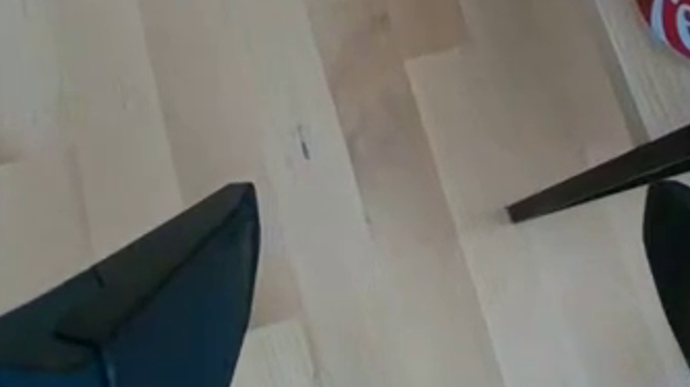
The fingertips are 0.262 m off the work surface.
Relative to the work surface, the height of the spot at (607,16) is 0.145 m.
